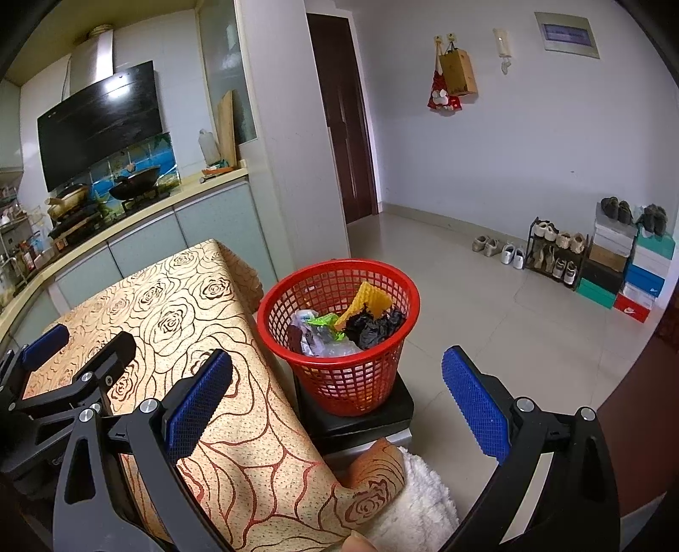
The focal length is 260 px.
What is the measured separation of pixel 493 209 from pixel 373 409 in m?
1.79

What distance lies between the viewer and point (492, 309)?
115.9cm

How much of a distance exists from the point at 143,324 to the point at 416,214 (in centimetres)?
224.2

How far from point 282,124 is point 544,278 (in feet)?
5.41

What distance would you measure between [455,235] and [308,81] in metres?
1.54

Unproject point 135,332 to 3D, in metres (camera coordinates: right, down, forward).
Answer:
(-0.323, 0.086, 0.320)

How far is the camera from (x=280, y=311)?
1.219ft

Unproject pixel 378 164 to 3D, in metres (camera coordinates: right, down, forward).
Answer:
(0.393, -1.091, 2.322)

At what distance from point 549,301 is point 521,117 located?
1133 mm

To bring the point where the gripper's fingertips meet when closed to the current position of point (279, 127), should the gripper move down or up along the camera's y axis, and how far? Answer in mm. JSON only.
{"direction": "up", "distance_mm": 628}

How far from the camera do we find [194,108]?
1215 mm

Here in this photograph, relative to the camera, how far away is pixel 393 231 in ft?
6.89

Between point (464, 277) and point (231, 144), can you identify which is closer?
point (231, 144)

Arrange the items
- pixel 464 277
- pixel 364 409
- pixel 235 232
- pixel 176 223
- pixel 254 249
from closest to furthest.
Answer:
pixel 364 409
pixel 176 223
pixel 235 232
pixel 254 249
pixel 464 277

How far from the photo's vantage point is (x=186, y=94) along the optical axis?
1.14 meters

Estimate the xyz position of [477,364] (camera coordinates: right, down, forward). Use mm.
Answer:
(576, 352, 922)

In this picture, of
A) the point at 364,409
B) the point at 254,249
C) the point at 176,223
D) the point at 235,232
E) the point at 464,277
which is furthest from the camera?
the point at 464,277

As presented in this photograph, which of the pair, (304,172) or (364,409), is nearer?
(364,409)

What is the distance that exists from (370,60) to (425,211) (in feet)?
4.88

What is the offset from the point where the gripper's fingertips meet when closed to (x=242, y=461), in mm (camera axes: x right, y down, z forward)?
(-76, 107, 29)

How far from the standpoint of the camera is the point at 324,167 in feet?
3.51

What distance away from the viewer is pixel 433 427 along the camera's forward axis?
2.454 feet

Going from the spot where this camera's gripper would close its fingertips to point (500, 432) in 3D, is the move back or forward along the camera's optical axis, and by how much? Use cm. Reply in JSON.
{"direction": "back", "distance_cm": 7.4}

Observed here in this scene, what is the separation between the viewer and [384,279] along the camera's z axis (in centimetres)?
38.3

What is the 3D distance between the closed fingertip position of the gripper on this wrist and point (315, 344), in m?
0.25

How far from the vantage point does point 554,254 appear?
3.772 ft
